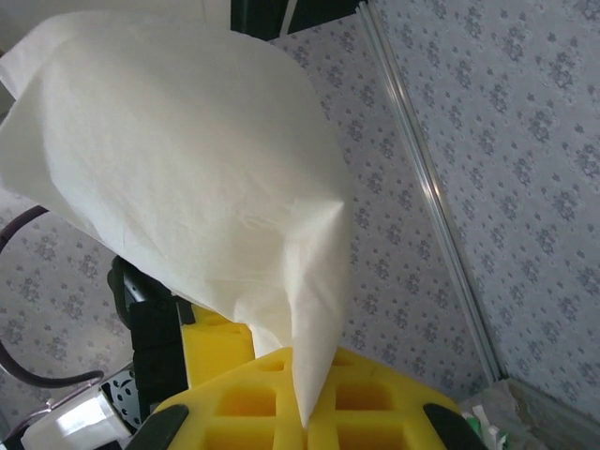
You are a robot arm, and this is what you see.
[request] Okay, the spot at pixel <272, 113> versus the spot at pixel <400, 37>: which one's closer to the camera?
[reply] spot at pixel <272, 113>
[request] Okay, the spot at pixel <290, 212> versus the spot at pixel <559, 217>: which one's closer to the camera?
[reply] spot at pixel <290, 212>
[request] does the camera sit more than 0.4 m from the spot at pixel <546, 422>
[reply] yes
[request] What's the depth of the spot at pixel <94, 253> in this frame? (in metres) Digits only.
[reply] 0.74
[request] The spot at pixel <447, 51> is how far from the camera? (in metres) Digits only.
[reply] 0.68
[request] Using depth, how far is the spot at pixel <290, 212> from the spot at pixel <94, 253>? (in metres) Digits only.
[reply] 0.78
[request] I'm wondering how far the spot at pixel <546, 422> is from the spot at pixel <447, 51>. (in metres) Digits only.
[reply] 0.74
